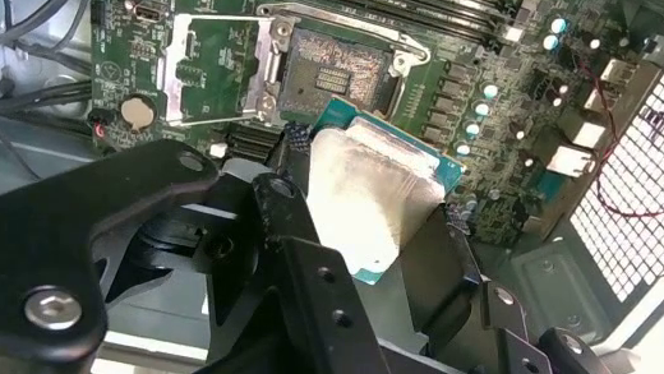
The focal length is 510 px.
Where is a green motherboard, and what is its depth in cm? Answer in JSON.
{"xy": [457, 28], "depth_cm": 28.5}
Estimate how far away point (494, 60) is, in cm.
29.7
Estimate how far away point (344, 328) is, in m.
0.076
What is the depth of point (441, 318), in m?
0.126
